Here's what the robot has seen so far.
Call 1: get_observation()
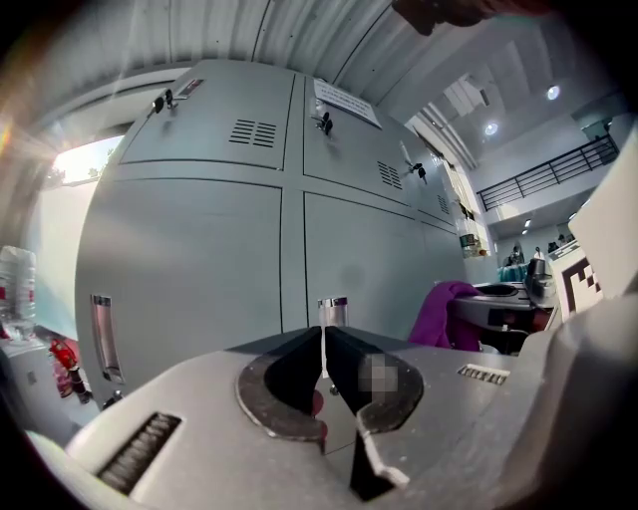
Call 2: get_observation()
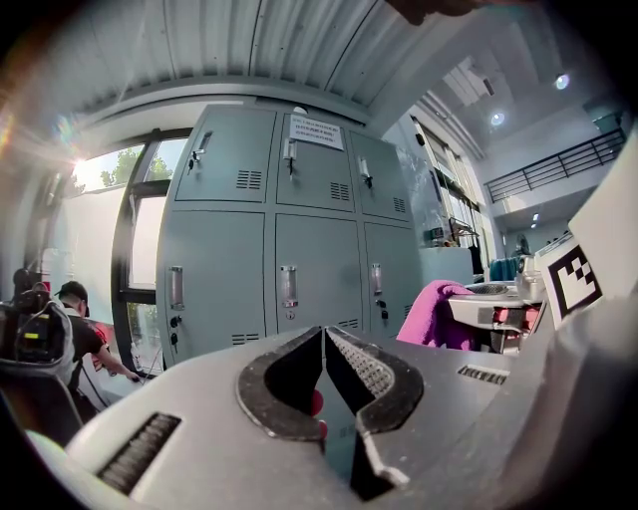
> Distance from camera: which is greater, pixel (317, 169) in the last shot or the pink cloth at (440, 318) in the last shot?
pixel (317, 169) in the last shot
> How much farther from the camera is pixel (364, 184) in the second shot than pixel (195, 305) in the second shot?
0.238 m
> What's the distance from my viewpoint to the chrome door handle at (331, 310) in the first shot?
0.183 m
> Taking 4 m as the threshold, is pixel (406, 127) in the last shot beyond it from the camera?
no
